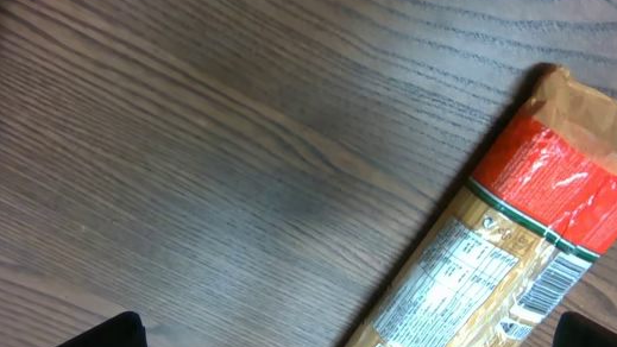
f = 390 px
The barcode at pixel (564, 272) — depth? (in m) 0.201 metres
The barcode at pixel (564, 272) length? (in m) 0.037 metres
